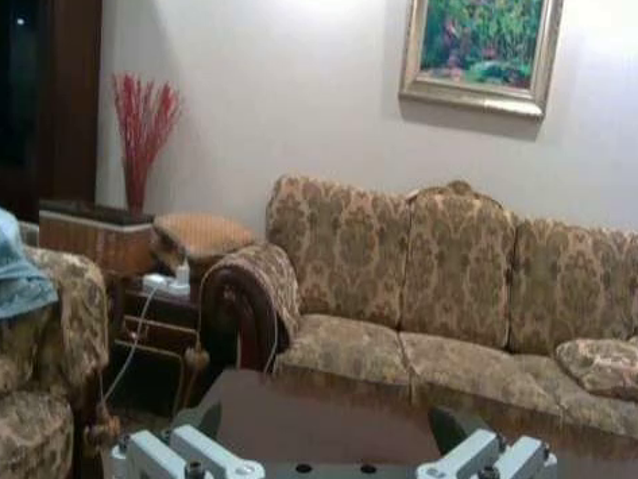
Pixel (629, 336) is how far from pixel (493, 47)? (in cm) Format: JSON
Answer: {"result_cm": 132}
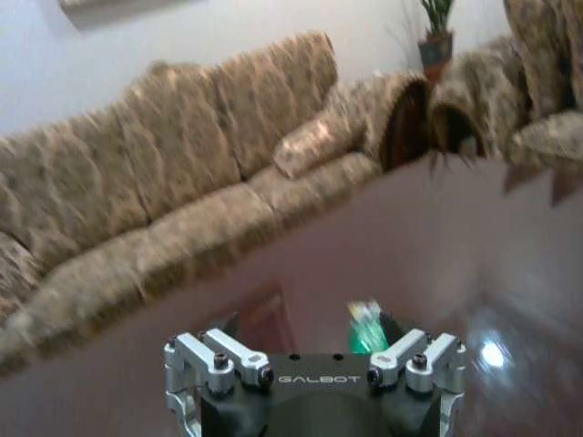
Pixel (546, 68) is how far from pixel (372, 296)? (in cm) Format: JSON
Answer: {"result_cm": 113}
